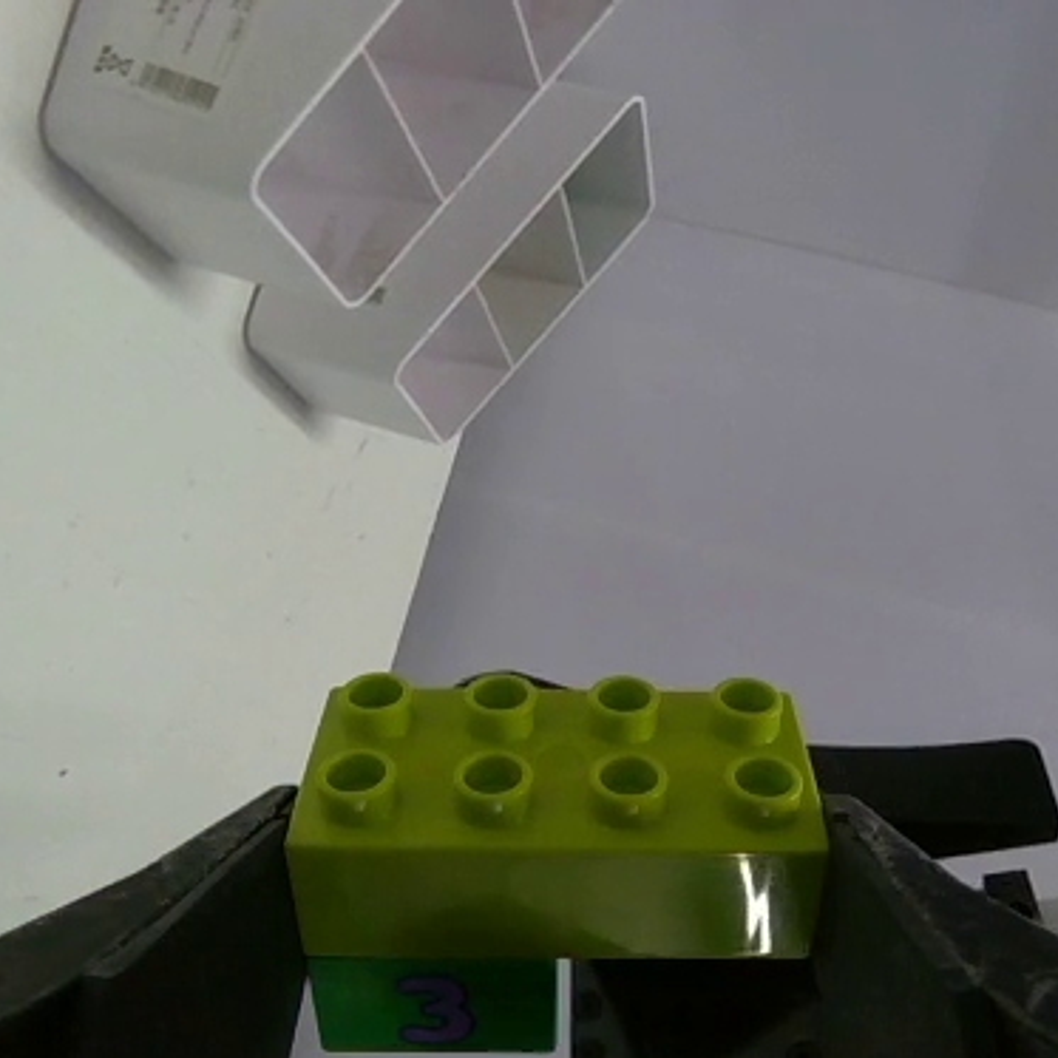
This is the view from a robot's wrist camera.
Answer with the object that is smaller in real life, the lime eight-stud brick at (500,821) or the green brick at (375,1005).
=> The green brick.
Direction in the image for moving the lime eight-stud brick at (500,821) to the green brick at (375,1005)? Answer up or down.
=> Down.
